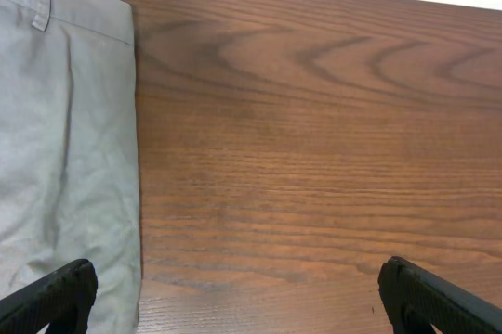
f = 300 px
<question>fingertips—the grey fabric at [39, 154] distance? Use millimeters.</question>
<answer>That's about 225 mm.</answer>
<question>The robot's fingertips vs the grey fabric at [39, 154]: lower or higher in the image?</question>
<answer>The robot's fingertips are lower in the image.</answer>
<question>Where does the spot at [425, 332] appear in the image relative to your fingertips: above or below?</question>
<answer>The spot at [425, 332] appears below the fingertips in the image.</answer>
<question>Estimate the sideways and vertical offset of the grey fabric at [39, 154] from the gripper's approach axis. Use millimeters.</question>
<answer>Move 163 mm to the left and 25 mm down.</answer>
